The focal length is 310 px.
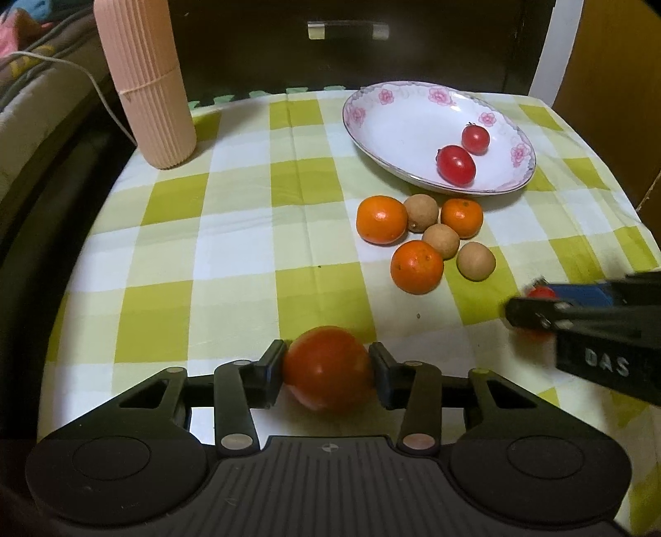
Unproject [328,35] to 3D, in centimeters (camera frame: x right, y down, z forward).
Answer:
(-0.1, -26.0, 25.4)

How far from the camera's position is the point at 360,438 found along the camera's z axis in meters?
0.062

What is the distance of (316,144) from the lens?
261mm

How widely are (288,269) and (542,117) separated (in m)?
0.398

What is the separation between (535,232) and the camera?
0.696 ft

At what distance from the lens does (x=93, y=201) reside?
0.227 meters

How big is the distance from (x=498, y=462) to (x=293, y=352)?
0.309 feet

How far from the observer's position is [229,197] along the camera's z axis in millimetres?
225

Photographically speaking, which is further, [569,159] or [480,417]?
[569,159]

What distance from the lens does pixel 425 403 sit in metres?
0.078

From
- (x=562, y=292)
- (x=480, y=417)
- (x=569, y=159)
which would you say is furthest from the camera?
(x=569, y=159)

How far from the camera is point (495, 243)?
207 millimetres

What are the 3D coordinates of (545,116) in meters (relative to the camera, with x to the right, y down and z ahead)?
(0.298, -0.224, 0.305)

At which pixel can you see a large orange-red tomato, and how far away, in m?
(326, 364), 0.119 m

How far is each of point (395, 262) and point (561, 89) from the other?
0.966 m

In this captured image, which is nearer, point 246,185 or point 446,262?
point 446,262

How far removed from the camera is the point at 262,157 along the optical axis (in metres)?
0.252

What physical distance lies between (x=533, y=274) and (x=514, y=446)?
18.4cm
